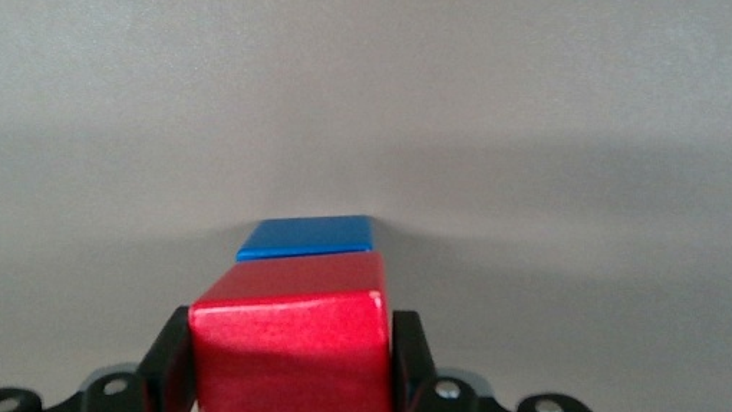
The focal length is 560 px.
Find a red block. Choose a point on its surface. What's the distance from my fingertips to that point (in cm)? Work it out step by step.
Where the fingertips would meet: at (301, 341), depth ≈ 16.4 cm
Red block: at (292, 330), depth ≈ 14.2 cm
Forward = object depth - fingertip depth = 14.2 - 16.4 = -2.2 cm
Right of the fingertips ≈ -0.1 cm
Down from the fingertips ≈ -1.1 cm
Total distance = sqrt(forward^2 + right^2 + down^2) = sqrt((-2.2)^2 + (-0.1)^2 + (-1.1)^2) = 2.5 cm
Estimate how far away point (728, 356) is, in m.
0.238
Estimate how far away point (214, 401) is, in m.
0.143
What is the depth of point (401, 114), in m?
0.235
